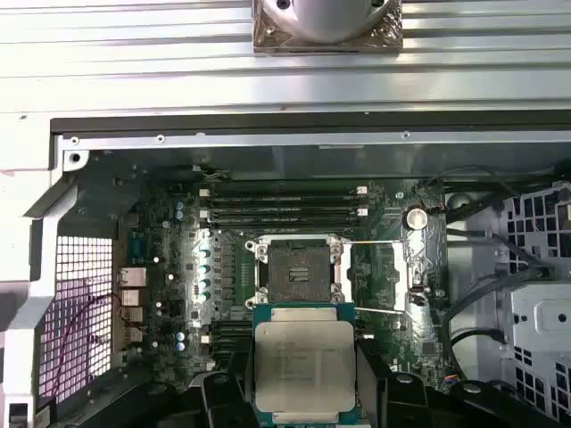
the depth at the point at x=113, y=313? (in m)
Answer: 0.306 m from the camera.
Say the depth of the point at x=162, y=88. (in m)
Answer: Estimated at 0.376 m.
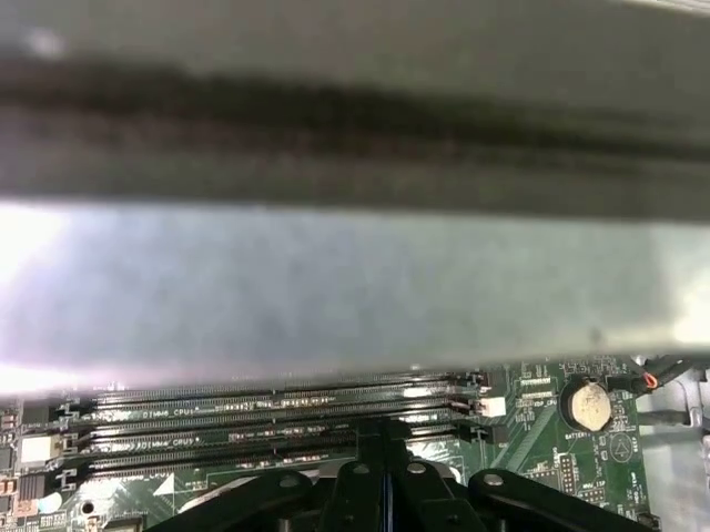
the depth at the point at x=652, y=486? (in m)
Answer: 0.211 m from the camera.
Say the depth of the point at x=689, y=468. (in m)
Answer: Estimated at 0.218 m.
